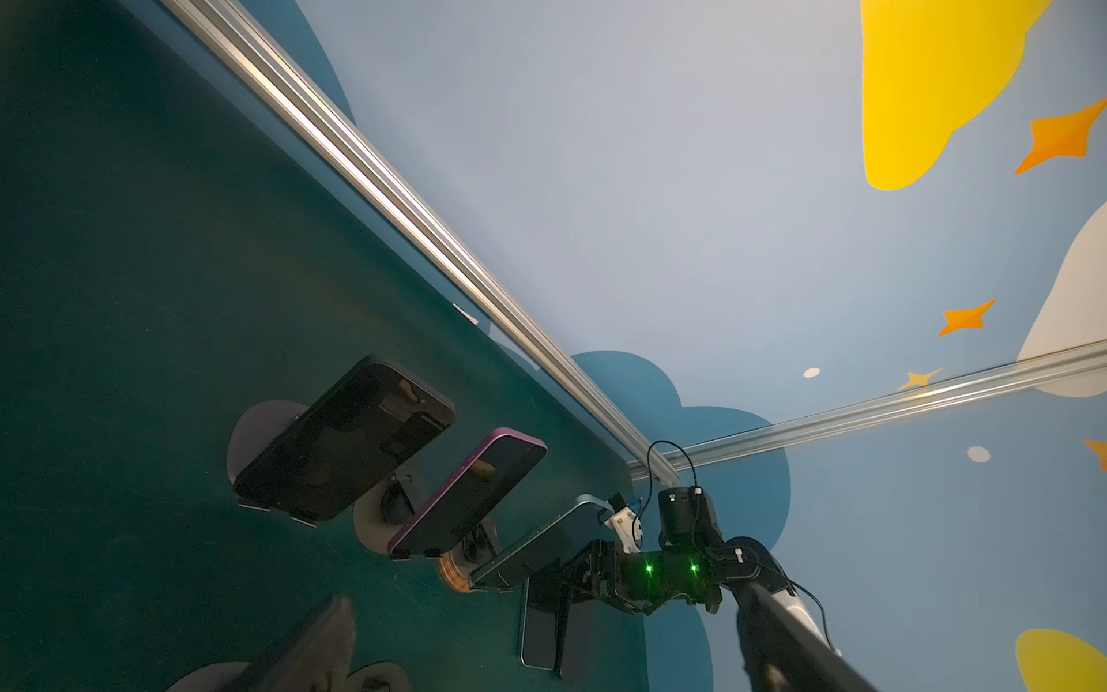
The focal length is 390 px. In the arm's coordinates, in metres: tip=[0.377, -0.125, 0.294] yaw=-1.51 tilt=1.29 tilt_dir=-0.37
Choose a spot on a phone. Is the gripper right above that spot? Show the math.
Phone: at (509, 452)
Going straight down, the gripper lands at: (149, 647)
Offset right in the image ≈ 0.130 m
Offset up in the image ≈ 0.119 m
Image right, in the arm's axes = (cos(yaw), sin(yaw)) = (cos(-1.51), sin(-1.51)) = (0.061, -0.998)
Image up, in the arm's axes = (-sin(yaw), cos(yaw)) = (0.998, 0.061)
Move = offset right × image right + offset up × image up = 0.130 × (0.061, -0.998) + 0.119 × (0.998, 0.061) = (0.127, -0.122) m
Goal = tip + move = (0.377, -0.125) + (0.127, -0.122) = (0.504, -0.247) m
Distance to move = √(0.127² + (-0.122)²) = 0.176 m
Lined up (within 0.02 m)? 0.176 ≥ 0.02, so no
